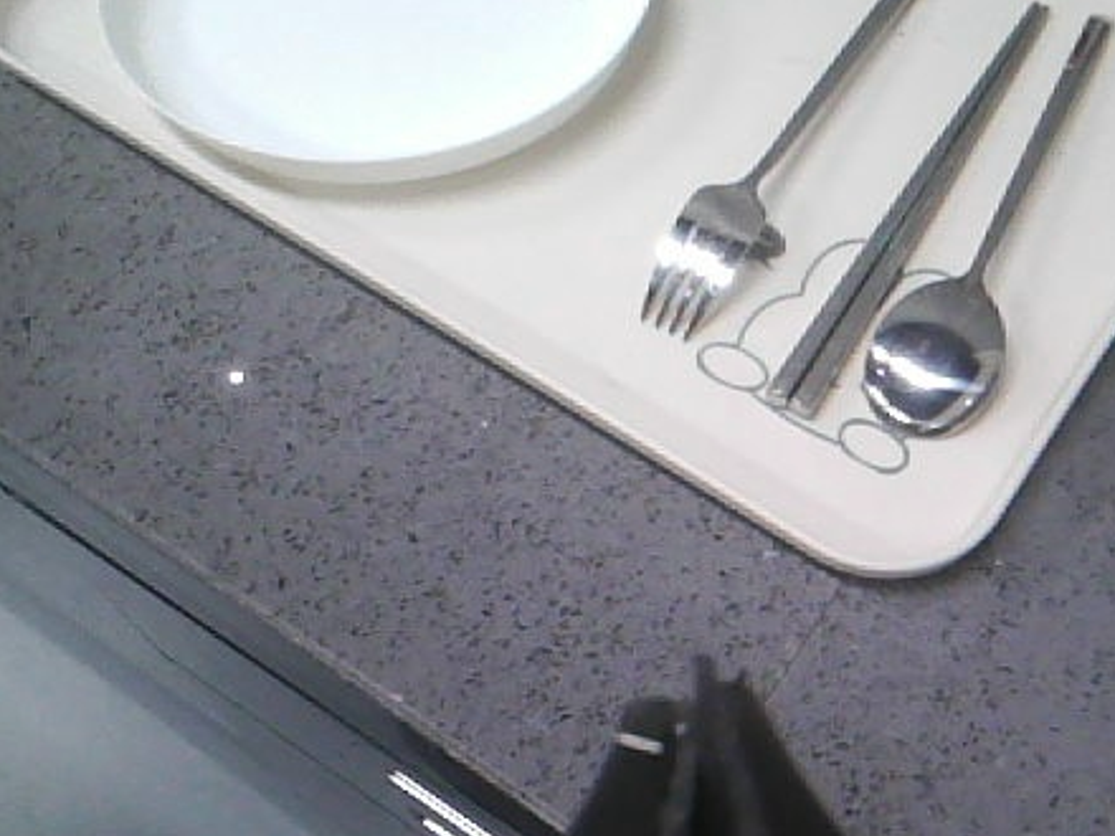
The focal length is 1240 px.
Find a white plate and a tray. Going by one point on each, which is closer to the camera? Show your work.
White plate: pixel (338, 24), depth ≈ 42.5 cm
Tray: pixel (523, 252), depth ≈ 37.9 cm
Depths: 37.9 < 42.5
Closer: tray
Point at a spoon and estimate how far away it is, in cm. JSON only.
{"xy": [933, 358], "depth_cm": 35.0}
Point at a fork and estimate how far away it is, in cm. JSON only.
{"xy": [720, 231], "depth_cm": 36.8}
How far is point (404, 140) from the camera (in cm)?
39.7
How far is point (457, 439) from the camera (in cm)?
34.7
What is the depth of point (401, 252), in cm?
37.9
